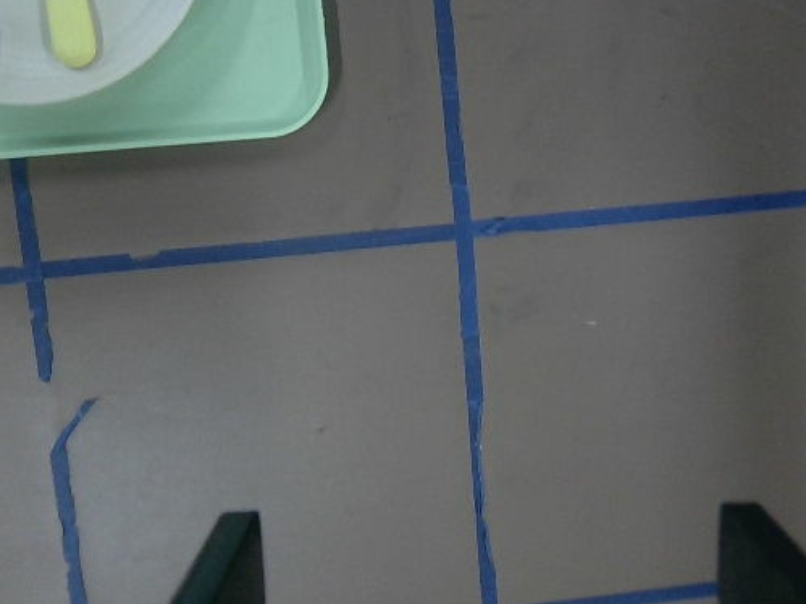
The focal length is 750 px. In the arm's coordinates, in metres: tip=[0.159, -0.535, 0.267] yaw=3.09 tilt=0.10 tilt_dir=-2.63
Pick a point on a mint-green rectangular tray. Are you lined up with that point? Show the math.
Mint-green rectangular tray: at (241, 73)
Going straight down, the gripper lands at: (415, 329)
Error right in the picture ≈ -0.093 m
Error up in the picture ≈ 0.147 m
Picture right, in the arm's axes = (cos(yaw), sin(yaw)) = (cos(3.09), sin(3.09)) = (-0.999, 0.052)
Picture up, in the arm's axes = (-sin(yaw), cos(yaw)) = (-0.052, -0.999)
Move = error right × picture right + error up × picture up = -0.093 × (-0.999, 0.052) + 0.147 × (-0.052, -0.999) = (0.085, -0.152) m
Target = tip + move = (0.159, -0.535) + (0.085, -0.152) = (0.244, -0.687) m
Distance to move = √(0.085² + (-0.152)²) = 0.174 m
Lined up (within 0.02 m)? 0.174 ≥ 0.02, so no
